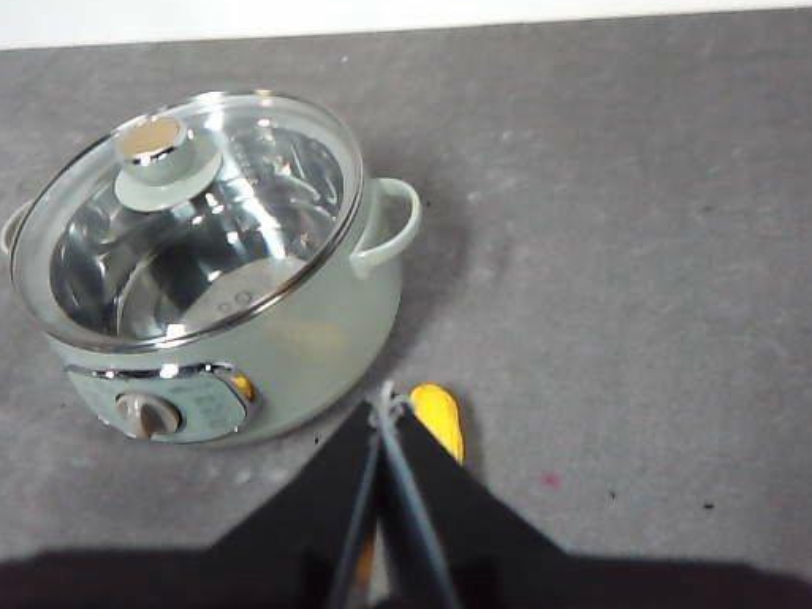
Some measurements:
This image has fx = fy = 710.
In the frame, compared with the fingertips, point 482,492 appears lower.
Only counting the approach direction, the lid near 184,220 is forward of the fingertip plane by 0.411 m.
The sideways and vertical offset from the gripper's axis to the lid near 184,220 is 0.156 m left and 0.085 m down.
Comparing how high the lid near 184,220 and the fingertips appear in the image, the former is higher.
